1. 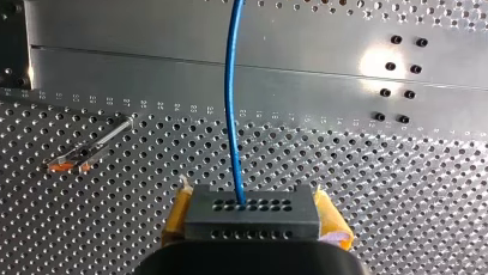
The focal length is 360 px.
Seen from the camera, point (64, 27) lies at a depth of 414 mm.
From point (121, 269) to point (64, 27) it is 323 mm.
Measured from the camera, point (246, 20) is 412 mm away.
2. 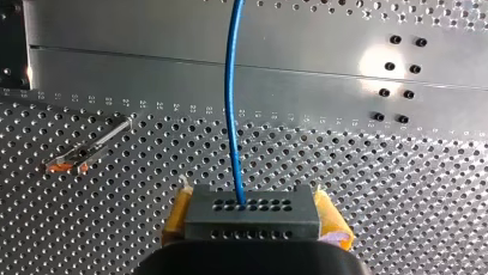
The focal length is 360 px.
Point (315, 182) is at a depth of 466 mm.
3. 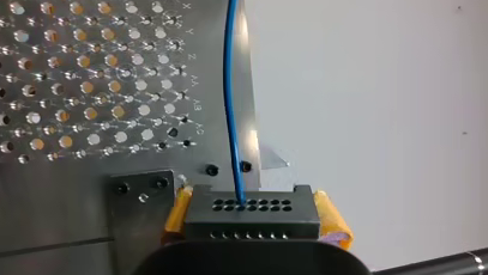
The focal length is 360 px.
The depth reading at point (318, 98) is 360 mm.
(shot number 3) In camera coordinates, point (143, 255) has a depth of 289 mm.
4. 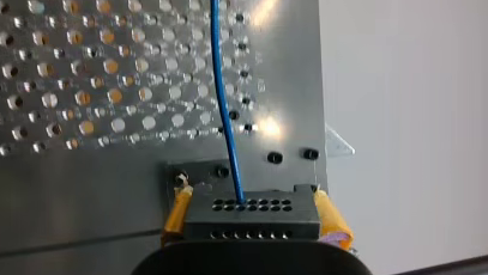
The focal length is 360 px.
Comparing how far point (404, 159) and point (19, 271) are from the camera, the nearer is point (19, 271).
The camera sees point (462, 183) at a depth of 358 mm.
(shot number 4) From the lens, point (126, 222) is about 252 mm away.
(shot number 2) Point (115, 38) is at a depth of 417 mm.
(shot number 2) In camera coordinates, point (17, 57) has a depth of 418 mm.
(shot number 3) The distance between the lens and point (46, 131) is 274 mm.
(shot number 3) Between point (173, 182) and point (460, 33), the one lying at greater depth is point (460, 33).
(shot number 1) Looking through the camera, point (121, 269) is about 502 mm away.
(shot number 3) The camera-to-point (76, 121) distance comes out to 279 mm.
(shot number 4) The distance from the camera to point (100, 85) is 243 mm.
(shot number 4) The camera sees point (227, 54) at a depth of 261 mm.
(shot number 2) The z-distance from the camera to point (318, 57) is 422 mm.
